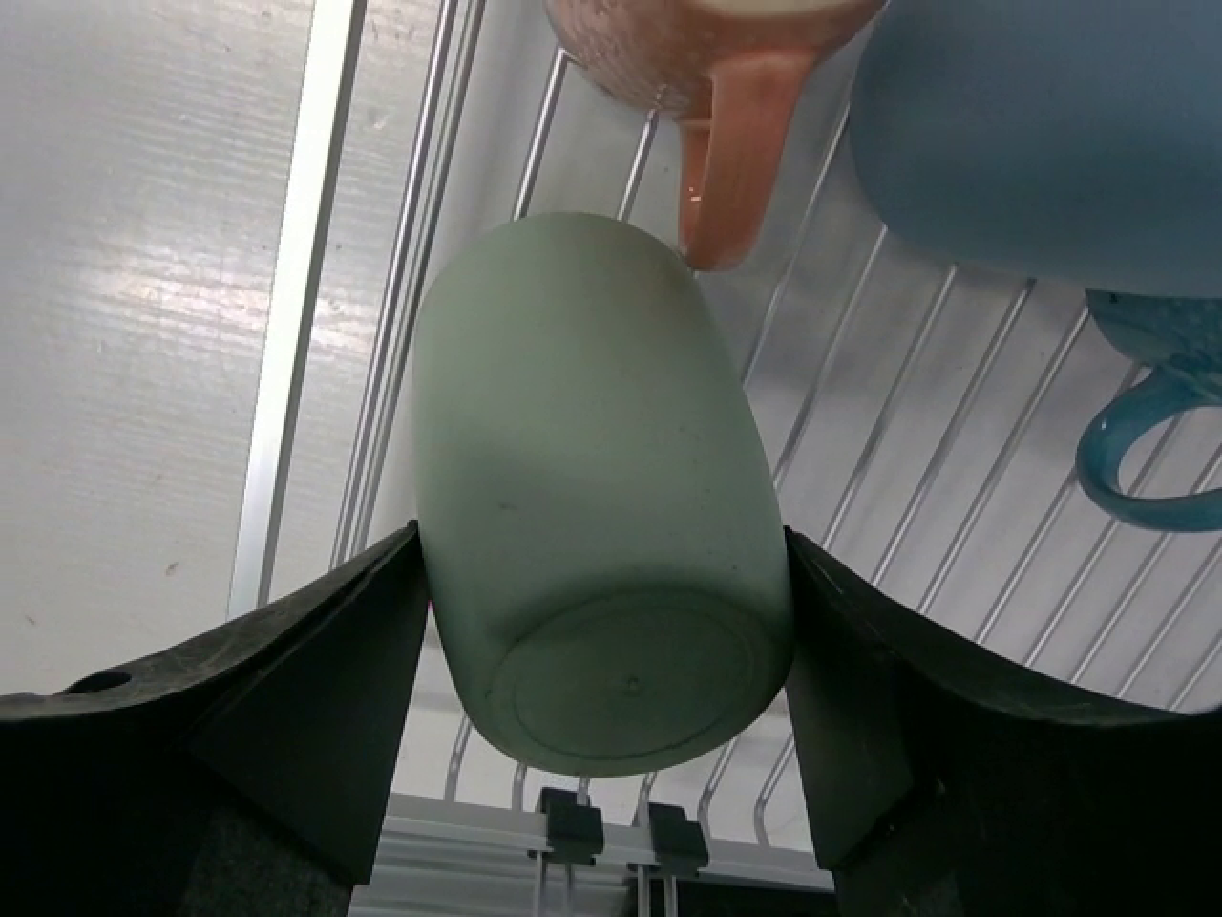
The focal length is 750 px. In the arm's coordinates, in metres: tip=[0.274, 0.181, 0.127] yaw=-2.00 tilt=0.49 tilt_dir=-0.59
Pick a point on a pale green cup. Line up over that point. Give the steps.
Pale green cup: pixel (600, 516)
Going straight down, the gripper lands at: (599, 547)
Gap right in the picture ≈ 0.000 m
Gap up in the picture ≈ 0.025 m
Picture right, in the arm's axes = (cos(yaw), sin(yaw)) = (cos(-2.00), sin(-2.00)) = (-0.416, -0.909)
Picture up, in the arm's axes = (-sin(yaw), cos(yaw)) = (0.909, -0.416)
Move = gap right × picture right + gap up × picture up = 0.000 × (-0.416, -0.909) + 0.025 × (0.909, -0.416) = (0.023, -0.010) m
Goal = tip + move = (0.274, 0.181) + (0.023, -0.010) = (0.297, 0.171) m
Distance to move = √(0.023² + (-0.010)²) = 0.025 m
Already lined up (within 0.02 m)? 0.025 ≥ 0.02, so no
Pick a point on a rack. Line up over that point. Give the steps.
Rack: pixel (923, 390)
Going straight down, the gripper lands at: (599, 547)
Gap right in the picture ≈ 0.122 m
Gap up in the picture ≈ -0.009 m (measured parallel to the ground, though from here the point appears above the landing spot)
Picture right, in the arm's axes = (cos(yaw), sin(yaw)) = (cos(-2.00), sin(-2.00)) = (-0.416, -0.909)
Picture up, in the arm's axes = (-sin(yaw), cos(yaw)) = (0.909, -0.416)
Move = gap right × picture right + gap up × picture up = 0.122 × (-0.416, -0.909) + (-0.009) × (0.909, -0.416) = (-0.059, -0.107) m
Goal = tip + move = (0.274, 0.181) + (-0.059, -0.107) = (0.215, 0.074) m
Distance to move = √((-0.059)² + (-0.107)²) = 0.122 m
Already lined up (within 0.02 m)? 0.122 ≥ 0.02, so no
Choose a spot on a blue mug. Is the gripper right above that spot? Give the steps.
Blue mug: pixel (1173, 335)
Going straight down, the gripper lands at: (599, 547)
Gap right in the picture ≈ 0.146 m
Gap up in the picture ≈ 0.029 m
Picture right, in the arm's axes = (cos(yaw), sin(yaw)) = (cos(-2.00), sin(-2.00)) = (-0.416, -0.909)
Picture up, in the arm's axes = (-sin(yaw), cos(yaw)) = (0.909, -0.416)
Move = gap right × picture right + gap up × picture up = 0.146 × (-0.416, -0.909) + 0.029 × (0.909, -0.416) = (-0.034, -0.145) m
Goal = tip + move = (0.274, 0.181) + (-0.034, -0.145) = (0.240, 0.036) m
Distance to move = √((-0.034)² + (-0.145)²) = 0.149 m
Lined up (within 0.02 m)? 0.149 ≥ 0.02, so no
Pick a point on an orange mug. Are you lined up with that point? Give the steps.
Orange mug: pixel (722, 65)
Going straight down, the gripper lands at: (599, 547)
Gap right in the picture ≈ 0.020 m
Gap up in the picture ≈ 0.085 m
Picture right, in the arm's axes = (cos(yaw), sin(yaw)) = (cos(-2.00), sin(-2.00)) = (-0.416, -0.909)
Picture up, in the arm's axes = (-sin(yaw), cos(yaw)) = (0.909, -0.416)
Move = gap right × picture right + gap up × picture up = 0.020 × (-0.416, -0.909) + 0.085 × (0.909, -0.416) = (0.069, -0.054) m
Goal = tip + move = (0.274, 0.181) + (0.069, -0.054) = (0.343, 0.127) m
Distance to move = √(0.069² + (-0.054)²) = 0.088 m
Lined up (within 0.02 m)? 0.088 ≥ 0.02, so no
